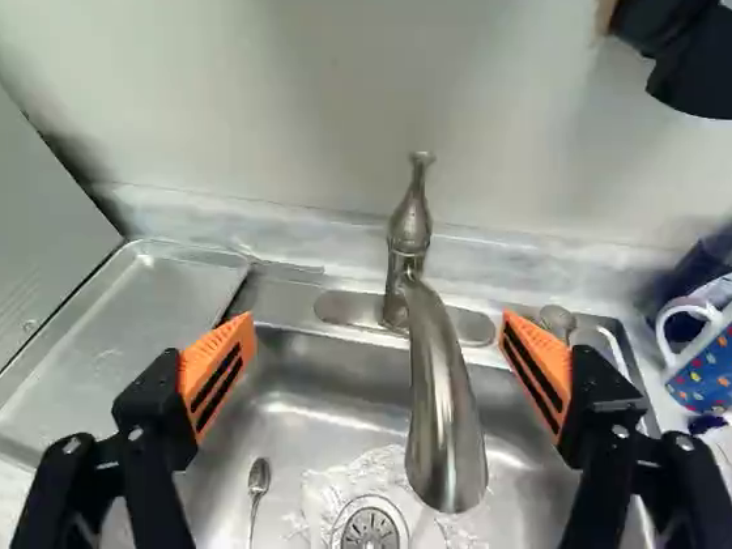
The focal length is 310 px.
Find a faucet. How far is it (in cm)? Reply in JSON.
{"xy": [446, 464], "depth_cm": 18.3}
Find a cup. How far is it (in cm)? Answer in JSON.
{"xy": [727, 366], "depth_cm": 30.8}
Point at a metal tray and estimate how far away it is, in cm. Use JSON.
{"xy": [158, 294], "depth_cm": 48.8}
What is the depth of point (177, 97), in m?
0.38
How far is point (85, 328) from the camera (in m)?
0.45
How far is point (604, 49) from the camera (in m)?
0.27
